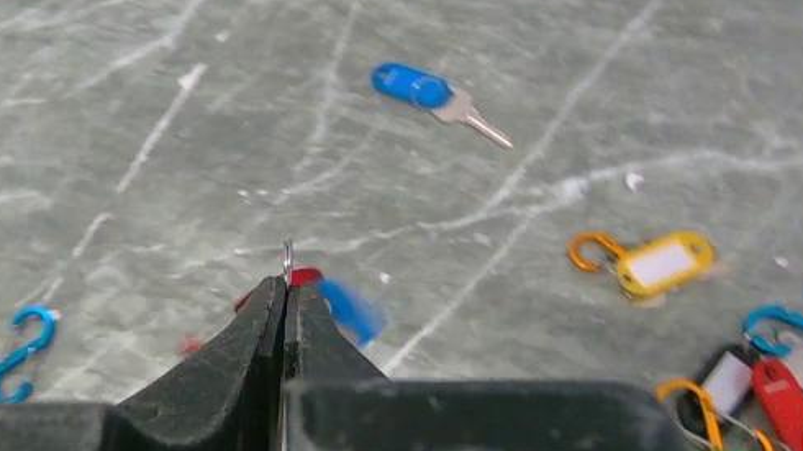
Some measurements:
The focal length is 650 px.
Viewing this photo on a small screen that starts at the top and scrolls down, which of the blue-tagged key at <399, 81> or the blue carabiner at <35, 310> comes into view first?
the blue-tagged key
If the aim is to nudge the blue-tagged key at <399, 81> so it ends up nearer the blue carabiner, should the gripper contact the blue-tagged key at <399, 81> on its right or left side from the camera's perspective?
right
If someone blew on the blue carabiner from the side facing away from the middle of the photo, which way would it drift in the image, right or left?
right
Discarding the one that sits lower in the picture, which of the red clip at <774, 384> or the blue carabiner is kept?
the blue carabiner
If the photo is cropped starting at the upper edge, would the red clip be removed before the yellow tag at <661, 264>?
no
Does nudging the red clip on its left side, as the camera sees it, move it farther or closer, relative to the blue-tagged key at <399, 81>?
farther
